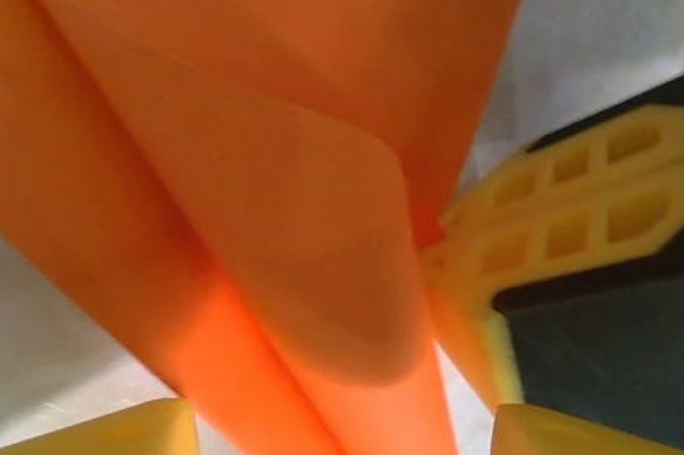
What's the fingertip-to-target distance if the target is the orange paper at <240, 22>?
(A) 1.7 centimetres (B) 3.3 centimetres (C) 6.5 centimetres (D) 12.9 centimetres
(C) 6.5 centimetres

